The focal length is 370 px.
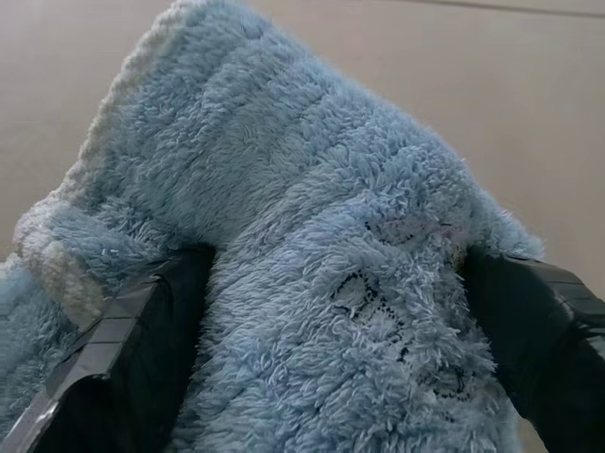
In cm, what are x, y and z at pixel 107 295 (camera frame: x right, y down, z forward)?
(-4.1, 1.5, 8.0)

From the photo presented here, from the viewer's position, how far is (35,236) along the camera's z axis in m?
0.082

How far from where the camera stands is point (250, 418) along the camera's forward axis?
0.066 metres

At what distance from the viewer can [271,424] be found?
0.064 metres

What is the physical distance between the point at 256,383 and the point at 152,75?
72 mm

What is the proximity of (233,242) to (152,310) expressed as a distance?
0.092 ft

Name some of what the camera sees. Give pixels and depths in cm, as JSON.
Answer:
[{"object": "towel", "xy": [312, 245], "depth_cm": 7.6}]

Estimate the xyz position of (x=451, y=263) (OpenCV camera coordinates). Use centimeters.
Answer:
(3.4, 0.8, 8.1)

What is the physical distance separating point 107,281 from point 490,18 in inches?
8.30

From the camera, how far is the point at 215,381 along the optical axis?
73mm

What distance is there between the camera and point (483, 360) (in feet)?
0.244

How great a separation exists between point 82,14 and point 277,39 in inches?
4.44

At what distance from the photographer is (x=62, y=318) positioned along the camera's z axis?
0.264 feet

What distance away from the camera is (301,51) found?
8.9 centimetres

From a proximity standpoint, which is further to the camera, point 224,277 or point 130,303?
point 224,277

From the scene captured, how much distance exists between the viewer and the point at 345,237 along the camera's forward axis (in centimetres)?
7.4
